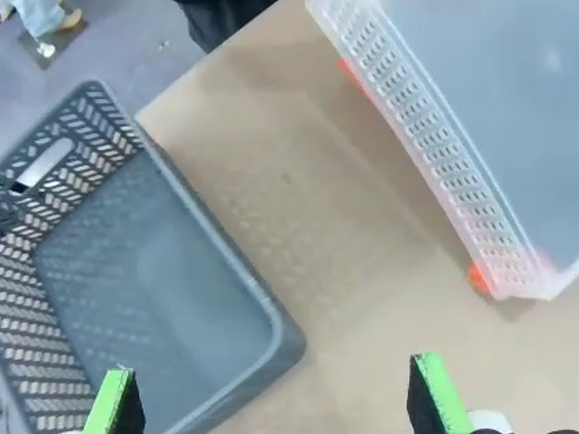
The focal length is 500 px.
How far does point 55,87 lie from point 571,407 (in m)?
2.070

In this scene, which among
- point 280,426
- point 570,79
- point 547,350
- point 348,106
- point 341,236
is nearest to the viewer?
point 570,79

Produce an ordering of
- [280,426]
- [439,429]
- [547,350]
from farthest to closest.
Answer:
[280,426], [547,350], [439,429]

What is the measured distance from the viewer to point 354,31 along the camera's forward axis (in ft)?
1.030

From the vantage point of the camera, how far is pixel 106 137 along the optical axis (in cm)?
47.8

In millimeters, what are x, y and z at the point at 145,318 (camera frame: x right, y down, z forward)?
(-139, 99, 463)

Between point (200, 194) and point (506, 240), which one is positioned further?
point (200, 194)

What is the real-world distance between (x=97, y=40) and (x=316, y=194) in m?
1.810

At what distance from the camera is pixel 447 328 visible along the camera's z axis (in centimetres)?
39.6

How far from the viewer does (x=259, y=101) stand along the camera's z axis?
1.672ft

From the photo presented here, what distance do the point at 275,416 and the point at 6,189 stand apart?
1.105 feet

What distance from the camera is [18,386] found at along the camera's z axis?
35.2 cm

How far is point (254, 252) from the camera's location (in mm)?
461

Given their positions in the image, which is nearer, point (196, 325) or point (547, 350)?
point (547, 350)

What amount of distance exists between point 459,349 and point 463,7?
10.43 inches

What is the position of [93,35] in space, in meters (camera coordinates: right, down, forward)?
(-0.835, -0.781, 1.923)

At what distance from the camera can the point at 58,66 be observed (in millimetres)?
1917

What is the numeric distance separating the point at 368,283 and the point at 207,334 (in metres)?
0.152

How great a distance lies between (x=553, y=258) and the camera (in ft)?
0.999

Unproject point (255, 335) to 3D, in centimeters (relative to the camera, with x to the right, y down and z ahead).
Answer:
(-2.9, 10.5, 43.1)

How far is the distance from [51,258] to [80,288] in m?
0.058

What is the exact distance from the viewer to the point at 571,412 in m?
0.346

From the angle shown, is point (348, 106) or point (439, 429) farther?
point (348, 106)
